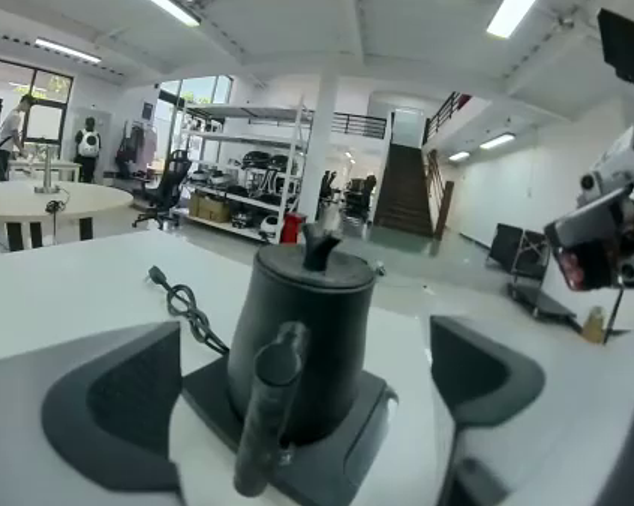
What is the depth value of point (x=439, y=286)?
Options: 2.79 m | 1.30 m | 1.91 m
2.79 m
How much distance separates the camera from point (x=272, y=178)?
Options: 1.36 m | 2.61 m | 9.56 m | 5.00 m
2.61 m
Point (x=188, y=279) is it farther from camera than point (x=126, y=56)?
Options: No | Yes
No
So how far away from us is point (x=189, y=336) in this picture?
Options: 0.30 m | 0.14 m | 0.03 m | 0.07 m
0.30 m
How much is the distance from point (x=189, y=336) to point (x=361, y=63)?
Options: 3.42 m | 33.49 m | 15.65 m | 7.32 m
3.42 m
